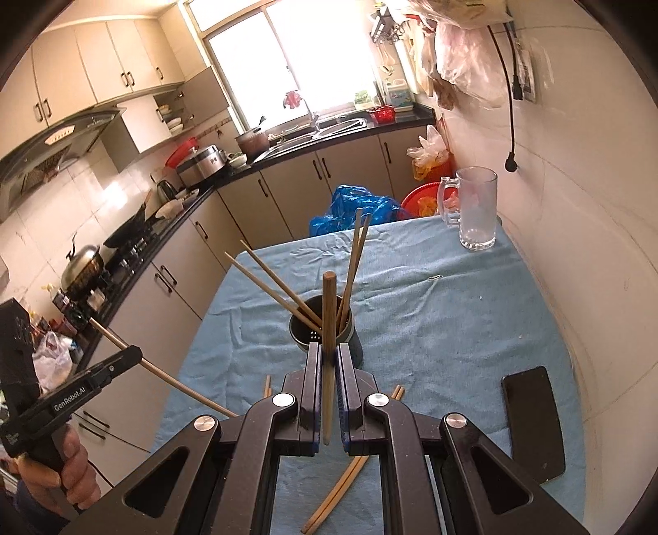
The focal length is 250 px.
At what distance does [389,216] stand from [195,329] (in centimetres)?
109.1

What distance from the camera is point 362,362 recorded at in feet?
1.174

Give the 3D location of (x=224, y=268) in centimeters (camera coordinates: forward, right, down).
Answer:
(152.2, -63.9, -10.1)

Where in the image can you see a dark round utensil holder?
[347,335]

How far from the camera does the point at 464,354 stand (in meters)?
0.307

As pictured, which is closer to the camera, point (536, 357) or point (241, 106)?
point (536, 357)

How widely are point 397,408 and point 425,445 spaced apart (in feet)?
0.051

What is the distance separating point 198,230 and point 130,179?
2.580 ft

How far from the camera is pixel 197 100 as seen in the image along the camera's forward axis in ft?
4.713

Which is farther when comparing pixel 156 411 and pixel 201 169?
pixel 201 169

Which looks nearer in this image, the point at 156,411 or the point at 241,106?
the point at 156,411

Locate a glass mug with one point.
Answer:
(475, 210)

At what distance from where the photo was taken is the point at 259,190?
1.488 m

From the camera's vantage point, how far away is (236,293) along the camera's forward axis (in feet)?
1.910

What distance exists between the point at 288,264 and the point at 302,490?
0.477 m

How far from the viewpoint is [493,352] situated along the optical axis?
11.41 inches

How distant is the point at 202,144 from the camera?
5.630 feet

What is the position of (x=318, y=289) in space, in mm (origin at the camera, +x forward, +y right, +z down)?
(498, -11, 11)

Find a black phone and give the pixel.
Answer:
[532, 415]

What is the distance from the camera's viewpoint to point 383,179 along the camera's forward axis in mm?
1354
